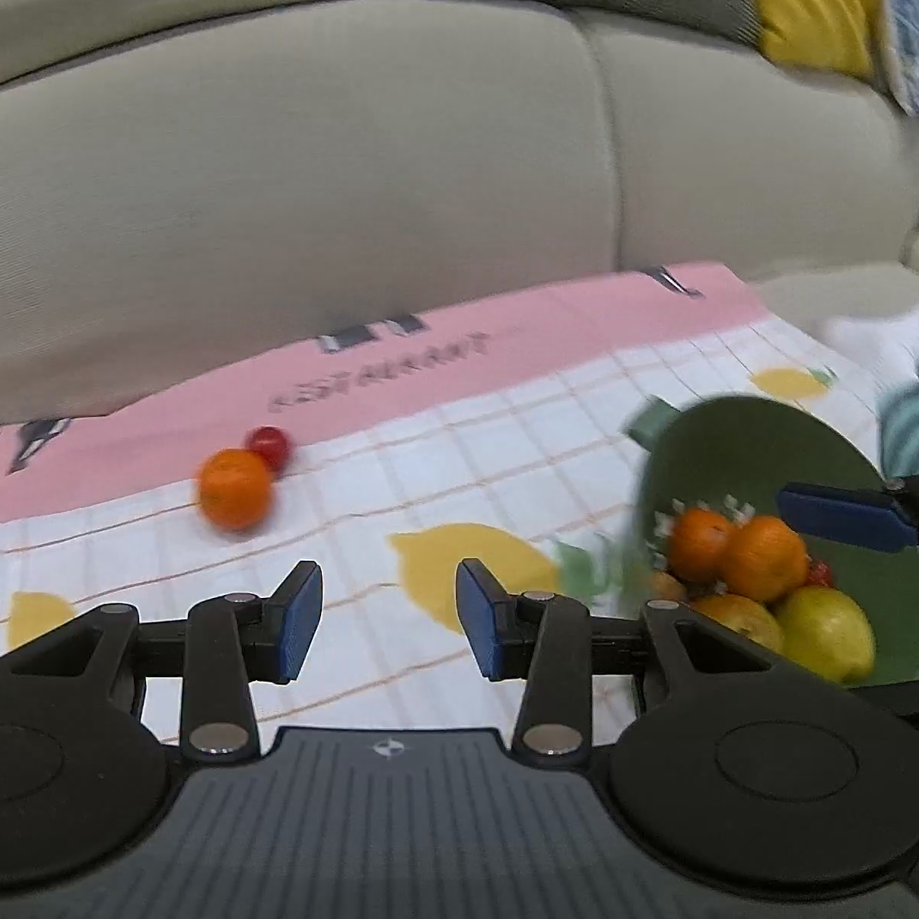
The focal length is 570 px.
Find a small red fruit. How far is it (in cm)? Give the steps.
Pixel: (271, 448)
Endpoints: (253, 429), (288, 462)
Size in pixels = sqrt((288 - 253)^2 + (462 - 429)^2) = 48 px
Physical size: about 3.0 cm
Depth = focal length * physical size / size in pixels = 570 * 3.0 / 48 = 35.6 cm
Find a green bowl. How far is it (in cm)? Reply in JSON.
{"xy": [758, 448], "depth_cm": 28.5}
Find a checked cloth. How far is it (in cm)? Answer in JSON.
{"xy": [157, 562], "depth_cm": 30.3}
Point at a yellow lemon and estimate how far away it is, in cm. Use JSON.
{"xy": [831, 631], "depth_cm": 20.3}
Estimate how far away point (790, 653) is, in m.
0.215
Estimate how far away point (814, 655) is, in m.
0.202
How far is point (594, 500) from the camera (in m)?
0.324
